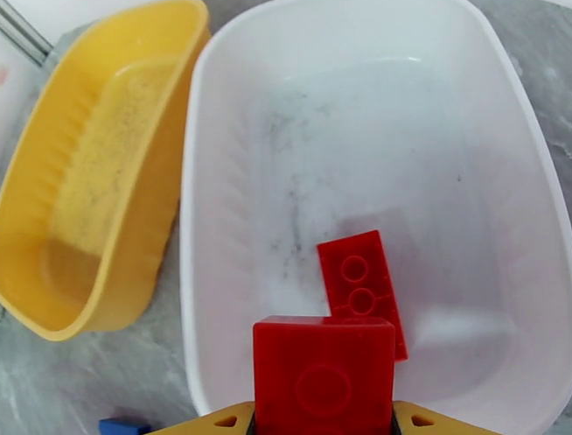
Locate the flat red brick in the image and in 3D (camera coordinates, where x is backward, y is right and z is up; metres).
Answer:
[359, 282], at (-0.170, 0.034, -0.030)

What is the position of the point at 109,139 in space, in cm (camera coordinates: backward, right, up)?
(-28.2, -15.2, 6.7)

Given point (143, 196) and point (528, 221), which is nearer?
point (528, 221)

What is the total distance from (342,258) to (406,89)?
0.395 ft

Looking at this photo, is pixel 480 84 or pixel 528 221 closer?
pixel 528 221

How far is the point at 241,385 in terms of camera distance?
0.156 m

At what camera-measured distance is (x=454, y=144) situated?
19.8 centimetres

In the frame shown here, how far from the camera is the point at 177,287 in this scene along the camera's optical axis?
22.5 cm

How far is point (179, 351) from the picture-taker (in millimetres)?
212

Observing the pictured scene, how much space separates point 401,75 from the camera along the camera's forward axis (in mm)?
220

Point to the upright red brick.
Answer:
[323,378]

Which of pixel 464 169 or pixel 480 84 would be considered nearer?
pixel 480 84

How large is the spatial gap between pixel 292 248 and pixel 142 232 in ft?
0.282

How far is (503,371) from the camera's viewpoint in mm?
150

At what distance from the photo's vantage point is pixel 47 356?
0.244 m

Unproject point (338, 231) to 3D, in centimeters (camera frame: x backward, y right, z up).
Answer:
(-20.3, 2.9, -0.8)

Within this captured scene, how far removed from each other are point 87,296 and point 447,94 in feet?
0.943

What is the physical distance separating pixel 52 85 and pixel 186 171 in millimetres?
203

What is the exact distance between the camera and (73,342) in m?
0.239
